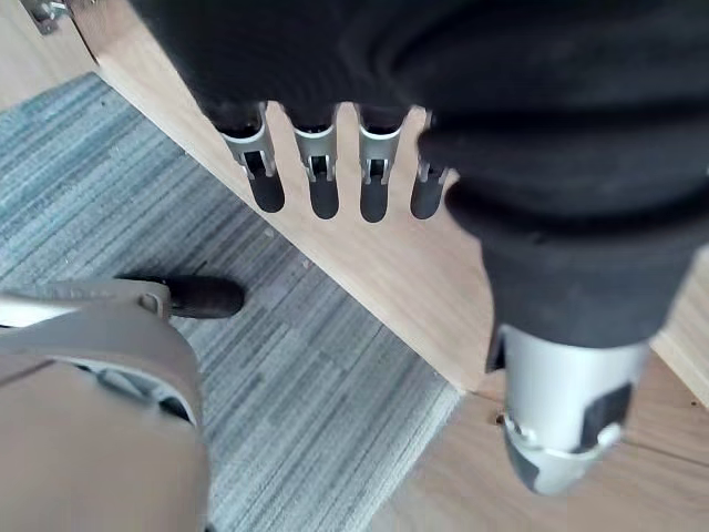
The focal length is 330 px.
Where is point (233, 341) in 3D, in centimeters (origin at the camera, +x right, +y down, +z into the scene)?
(-21.4, 10.6, 54.8)

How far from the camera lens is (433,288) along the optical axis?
615mm

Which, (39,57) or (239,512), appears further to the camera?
(239,512)

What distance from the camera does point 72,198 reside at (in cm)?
50.0

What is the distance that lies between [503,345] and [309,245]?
1.769ft

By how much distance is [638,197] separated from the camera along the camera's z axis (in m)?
0.035

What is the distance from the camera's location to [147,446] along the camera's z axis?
0.597 ft

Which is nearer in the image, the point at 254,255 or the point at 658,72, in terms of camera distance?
the point at 658,72

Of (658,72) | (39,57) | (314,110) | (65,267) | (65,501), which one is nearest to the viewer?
(658,72)

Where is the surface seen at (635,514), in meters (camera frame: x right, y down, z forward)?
(0.266, 0.234, 0.329)

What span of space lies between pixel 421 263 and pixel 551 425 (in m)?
0.567

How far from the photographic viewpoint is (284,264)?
1.938ft

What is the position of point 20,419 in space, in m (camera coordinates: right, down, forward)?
(-0.160, 0.066, 0.154)

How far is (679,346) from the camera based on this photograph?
0.224 metres

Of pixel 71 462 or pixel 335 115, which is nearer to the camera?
pixel 335 115

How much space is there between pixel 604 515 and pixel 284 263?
1.753 ft

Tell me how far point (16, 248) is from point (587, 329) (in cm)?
67.5

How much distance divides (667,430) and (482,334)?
31.3 cm

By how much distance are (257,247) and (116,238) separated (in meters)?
0.204

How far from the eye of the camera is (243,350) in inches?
21.70

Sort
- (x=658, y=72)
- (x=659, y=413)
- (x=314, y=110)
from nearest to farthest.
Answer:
(x=658, y=72), (x=314, y=110), (x=659, y=413)

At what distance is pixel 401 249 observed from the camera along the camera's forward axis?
1.974ft

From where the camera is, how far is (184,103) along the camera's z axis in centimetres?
50.8
